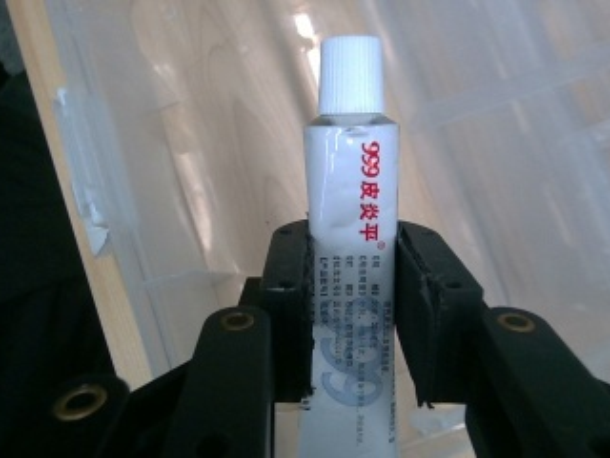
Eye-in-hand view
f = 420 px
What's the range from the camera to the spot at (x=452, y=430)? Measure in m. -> 0.248 m
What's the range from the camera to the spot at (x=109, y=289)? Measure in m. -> 0.265 m
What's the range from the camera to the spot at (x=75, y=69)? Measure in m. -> 0.281 m
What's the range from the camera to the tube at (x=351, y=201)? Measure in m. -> 0.089 m
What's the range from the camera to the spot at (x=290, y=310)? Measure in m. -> 0.075 m
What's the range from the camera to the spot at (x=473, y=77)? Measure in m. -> 0.272 m
